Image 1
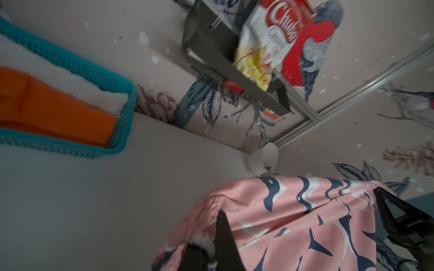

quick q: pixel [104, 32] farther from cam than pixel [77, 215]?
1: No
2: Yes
2
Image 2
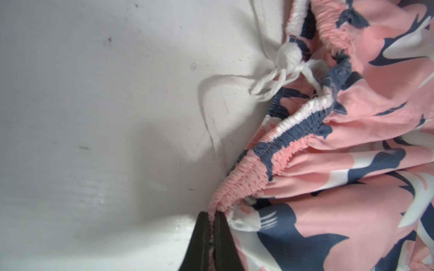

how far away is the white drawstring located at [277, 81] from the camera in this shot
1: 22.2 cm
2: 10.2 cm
2
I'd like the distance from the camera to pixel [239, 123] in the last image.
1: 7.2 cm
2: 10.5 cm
2
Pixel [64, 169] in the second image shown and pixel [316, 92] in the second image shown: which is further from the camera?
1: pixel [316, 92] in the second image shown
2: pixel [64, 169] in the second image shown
1
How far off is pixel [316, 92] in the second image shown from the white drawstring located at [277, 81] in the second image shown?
2.7 cm
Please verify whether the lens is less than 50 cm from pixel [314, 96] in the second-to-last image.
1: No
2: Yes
1
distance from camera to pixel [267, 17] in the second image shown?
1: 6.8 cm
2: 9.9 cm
2
